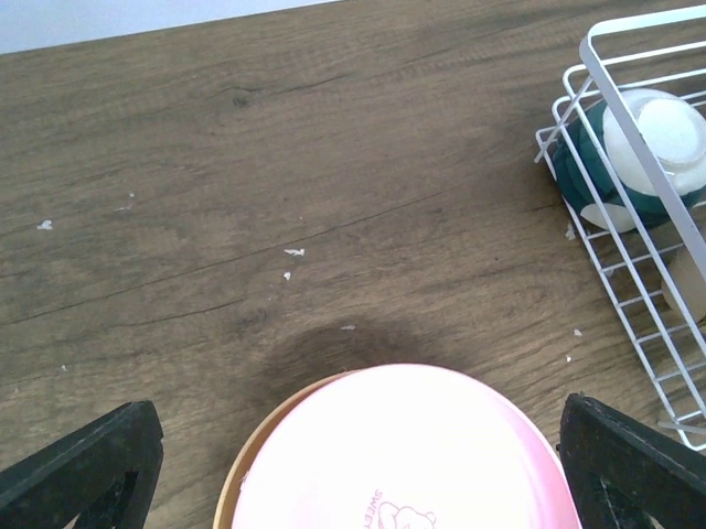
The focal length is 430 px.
checking depth order, point (x=400, y=352) or point (x=415, y=68) nearer the camera?
=> point (x=400, y=352)
Depth estimate for point (x=681, y=321), please. (in inches)
=> 13.9 in
Point (x=117, y=64) — depth? (in inches)
=> 14.4 in
Please identify which of point (x=162, y=423) and point (x=52, y=95) is nearest the camera.
=> point (x=162, y=423)
In three-dimensional space, how far apart are point (x=400, y=352) and point (x=162, y=423)? (in inches)
=> 6.7 in
Find the depth of point (x=361, y=442). (in inches)
=> 10.5 in
Measure point (x=415, y=68) to point (x=361, y=442), straight line. (in inches)
=> 12.9 in
From point (x=52, y=95), how far is point (x=117, y=64)? (in inches)
=> 2.3 in
